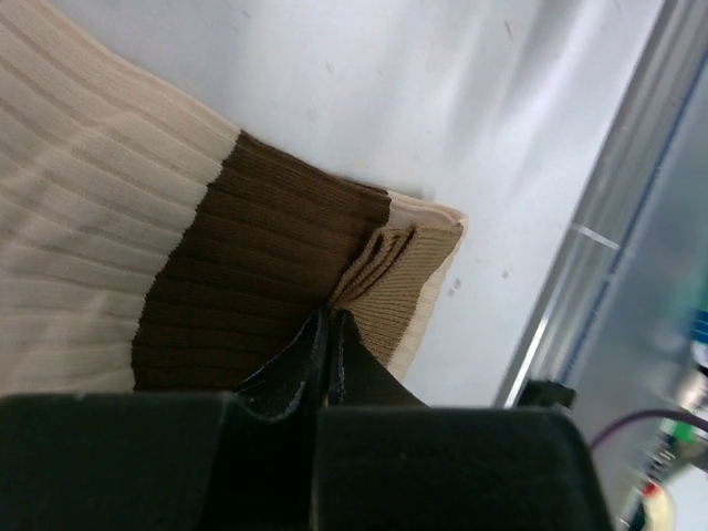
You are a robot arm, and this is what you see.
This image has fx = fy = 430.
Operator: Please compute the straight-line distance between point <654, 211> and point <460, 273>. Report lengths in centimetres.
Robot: Approximately 21.6 centimeters
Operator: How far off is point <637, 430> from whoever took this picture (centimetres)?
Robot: Approximately 52.0 centimeters
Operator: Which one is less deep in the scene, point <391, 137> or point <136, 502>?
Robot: Point <136, 502>
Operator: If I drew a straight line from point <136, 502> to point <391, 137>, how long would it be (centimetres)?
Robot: Approximately 13.8 centimeters
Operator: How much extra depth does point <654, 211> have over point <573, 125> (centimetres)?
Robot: Approximately 9.9 centimeters
